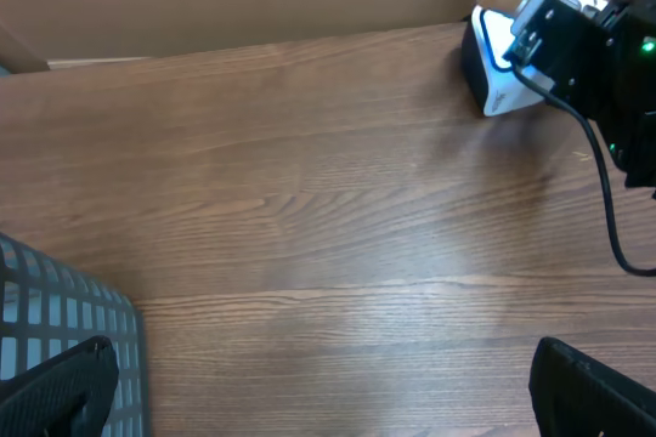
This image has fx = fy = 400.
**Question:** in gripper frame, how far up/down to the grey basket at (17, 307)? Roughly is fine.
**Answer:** 10 centimetres down.

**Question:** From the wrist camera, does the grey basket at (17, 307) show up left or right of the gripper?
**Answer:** Left.

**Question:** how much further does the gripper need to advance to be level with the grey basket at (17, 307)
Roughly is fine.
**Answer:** 14 centimetres.

